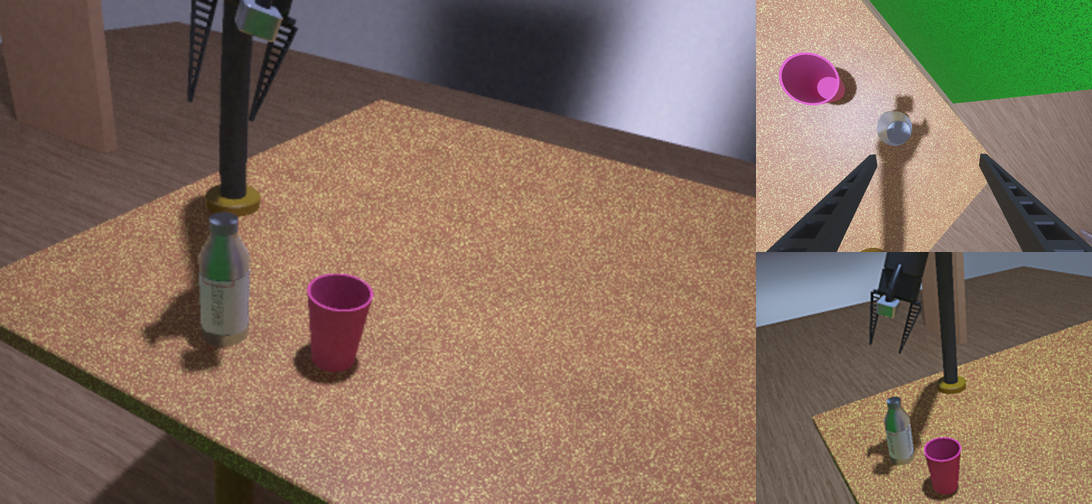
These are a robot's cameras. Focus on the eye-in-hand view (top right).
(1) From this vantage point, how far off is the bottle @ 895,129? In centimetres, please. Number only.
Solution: 19.3
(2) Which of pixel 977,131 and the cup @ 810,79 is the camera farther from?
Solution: pixel 977,131
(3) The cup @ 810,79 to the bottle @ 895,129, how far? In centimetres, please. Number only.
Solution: 19.7
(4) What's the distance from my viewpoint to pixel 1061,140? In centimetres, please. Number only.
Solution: 167.2
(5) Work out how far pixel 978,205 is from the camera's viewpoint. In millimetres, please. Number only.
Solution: 1431
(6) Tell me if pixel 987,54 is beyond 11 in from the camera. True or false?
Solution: True.
